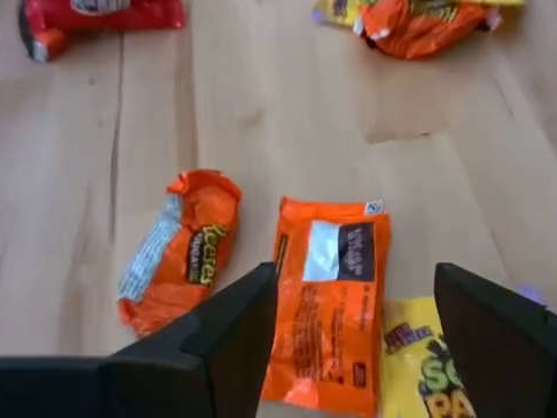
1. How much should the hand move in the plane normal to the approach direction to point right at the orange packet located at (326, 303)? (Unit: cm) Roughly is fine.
1 centimetre left / 3 centimetres down
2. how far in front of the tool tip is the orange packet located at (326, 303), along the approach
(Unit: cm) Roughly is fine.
3 centimetres
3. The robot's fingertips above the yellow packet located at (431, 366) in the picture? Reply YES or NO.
YES
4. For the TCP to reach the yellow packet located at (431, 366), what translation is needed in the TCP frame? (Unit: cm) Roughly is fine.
3 centimetres right / 4 centimetres down / 1 centimetre forward
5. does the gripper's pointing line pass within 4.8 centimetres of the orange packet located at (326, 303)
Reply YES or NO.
YES
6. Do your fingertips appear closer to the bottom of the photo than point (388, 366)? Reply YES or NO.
NO
